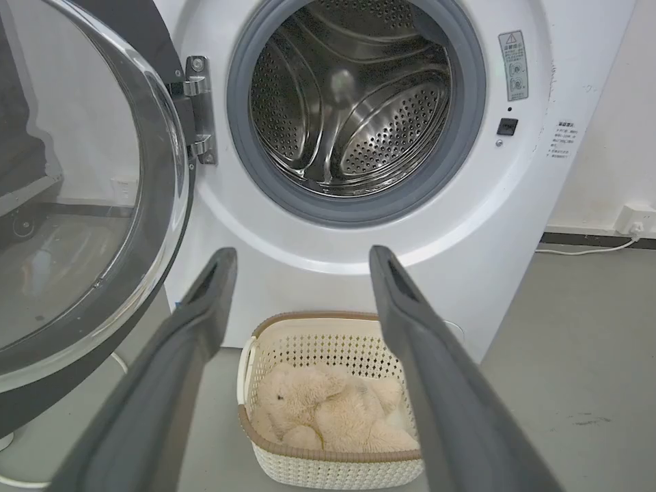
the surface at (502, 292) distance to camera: 56.8 cm
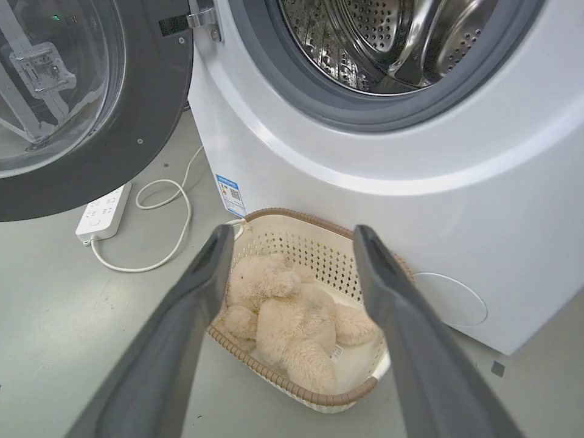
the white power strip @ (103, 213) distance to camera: 76.9 cm
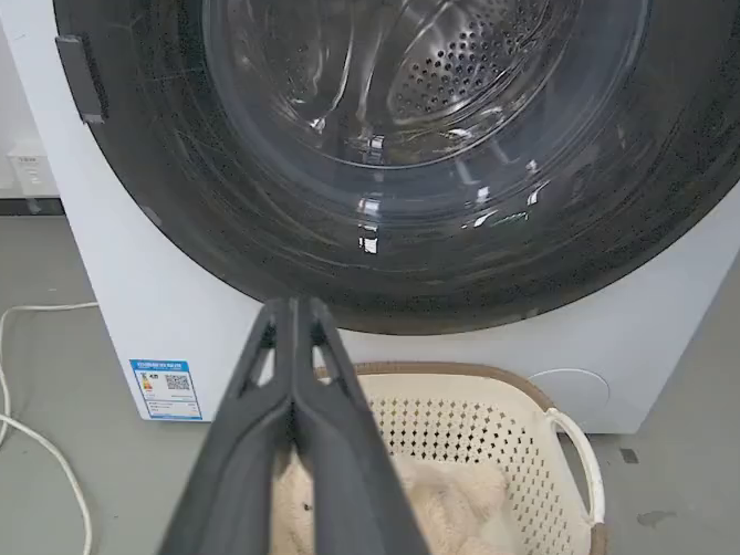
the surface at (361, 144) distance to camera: 47.8 cm
